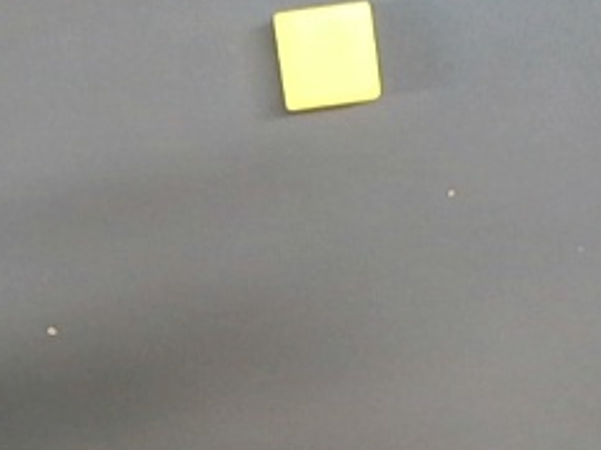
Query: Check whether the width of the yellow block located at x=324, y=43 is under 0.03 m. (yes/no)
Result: no
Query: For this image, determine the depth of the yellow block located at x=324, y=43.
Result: 49.5 cm
